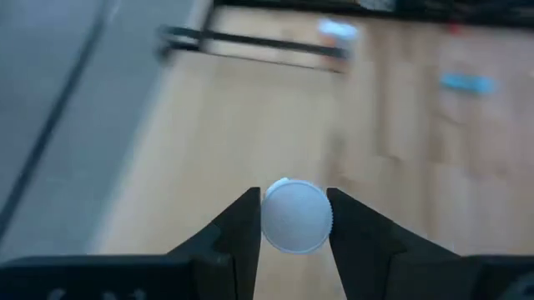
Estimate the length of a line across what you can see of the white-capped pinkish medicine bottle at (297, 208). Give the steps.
True span ≈ 2.6 cm
Opposite edges: (297, 180), (297, 253)
Apparent span = 253 − 180 = 73 px
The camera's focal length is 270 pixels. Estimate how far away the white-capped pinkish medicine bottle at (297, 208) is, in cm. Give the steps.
Distance = focal length × true span ÷ apparent span = 270 × 2.6 ÷ 73 = 9.6 cm
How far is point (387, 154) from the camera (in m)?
0.41
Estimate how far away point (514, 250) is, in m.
0.35
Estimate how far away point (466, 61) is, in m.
0.46
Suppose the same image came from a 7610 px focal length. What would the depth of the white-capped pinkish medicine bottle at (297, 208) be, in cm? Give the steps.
Distance = focal length × true span ÷ apparent span = 7610 × 2.6 ÷ 73 = 271.0 cm
